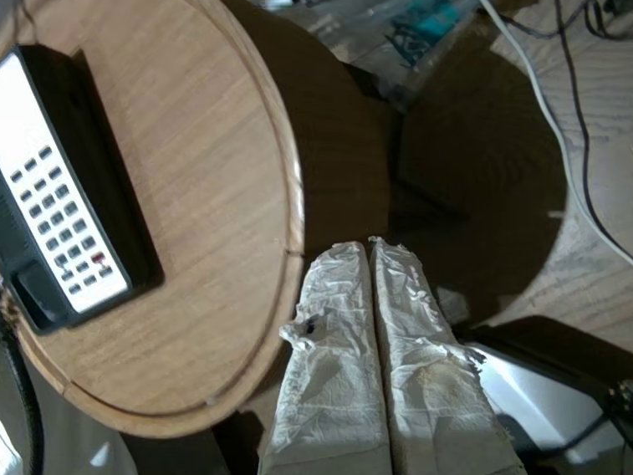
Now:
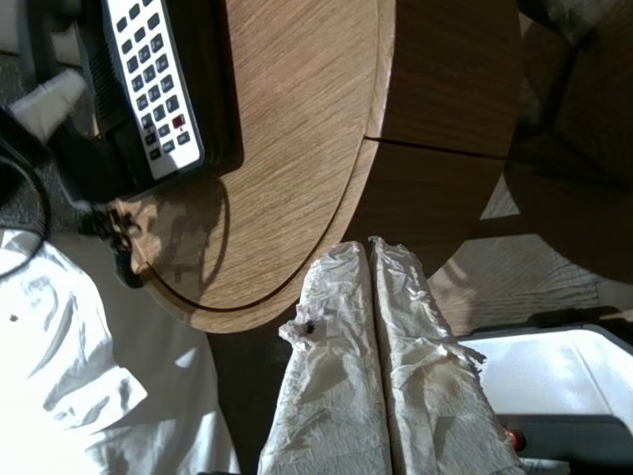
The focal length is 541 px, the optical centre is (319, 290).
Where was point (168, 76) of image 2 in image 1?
[80, 219]
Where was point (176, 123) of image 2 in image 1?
[95, 259]
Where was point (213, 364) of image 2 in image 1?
[129, 454]
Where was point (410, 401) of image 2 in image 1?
on the gripper
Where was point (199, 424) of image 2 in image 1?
out of view
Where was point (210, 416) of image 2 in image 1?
out of view
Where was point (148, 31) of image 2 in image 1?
[50, 181]
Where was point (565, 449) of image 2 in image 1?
hidden
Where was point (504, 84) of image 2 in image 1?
[373, 177]
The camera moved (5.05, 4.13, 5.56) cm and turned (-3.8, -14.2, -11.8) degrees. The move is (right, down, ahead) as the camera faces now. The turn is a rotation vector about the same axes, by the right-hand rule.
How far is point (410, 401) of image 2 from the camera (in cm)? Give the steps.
Match in image 1: it moves with the camera, so can't triangulate
Depth ≈ 8.3 cm
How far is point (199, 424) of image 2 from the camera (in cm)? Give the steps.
Match in image 1: out of view, so can't triangulate
Depth ≈ 91.6 cm
